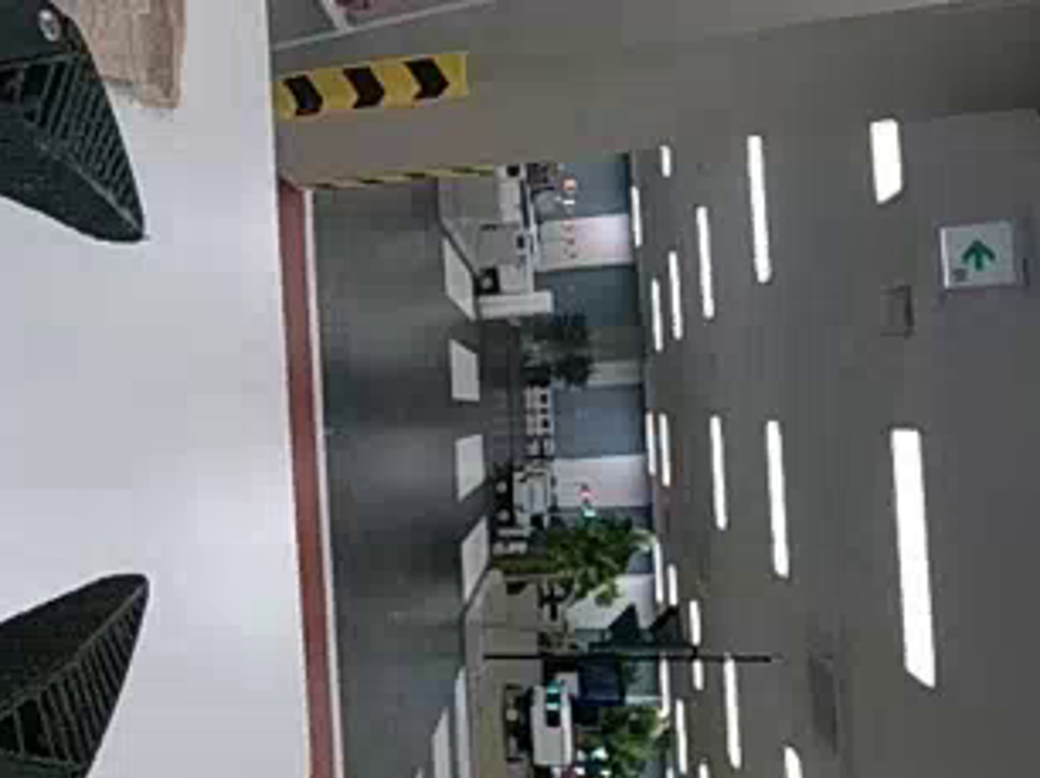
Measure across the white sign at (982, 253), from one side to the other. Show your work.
Real size ≈ 22.2 cm
Edge pixels: (982, 225), (982, 287)
Apparent size = 287 - 225 = 62 px
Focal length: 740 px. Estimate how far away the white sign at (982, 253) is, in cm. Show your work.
Depth = focal length × real size / apparent size = 740 × 22.2 / 62 = 265.0 cm
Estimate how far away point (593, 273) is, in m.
10.780
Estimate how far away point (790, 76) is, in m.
2.180
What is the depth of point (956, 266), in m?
2.660
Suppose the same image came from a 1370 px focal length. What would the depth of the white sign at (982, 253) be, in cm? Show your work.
Depth = focal length × real size / apparent size = 1370 × 22.2 / 62 = 490.5 cm
